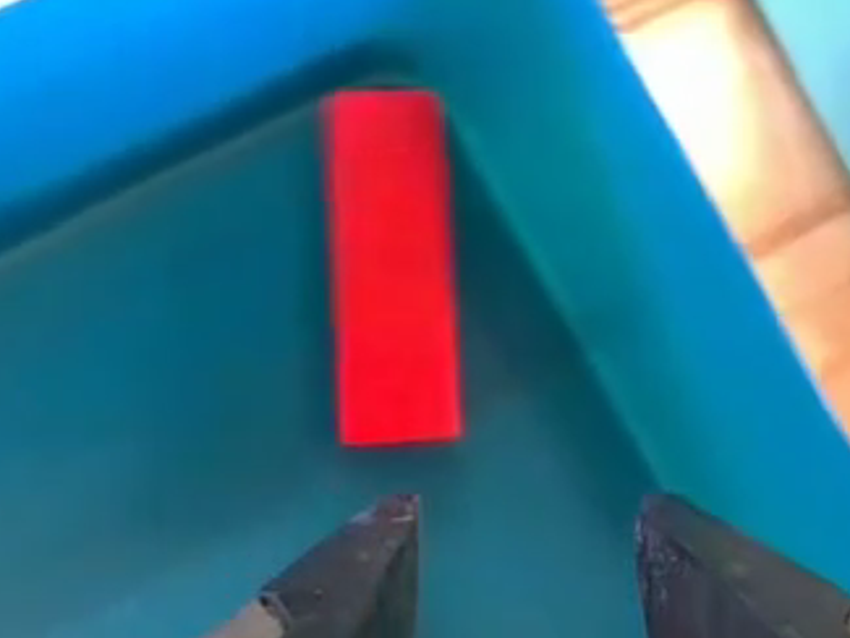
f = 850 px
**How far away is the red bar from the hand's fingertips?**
Approximately 8.6 cm

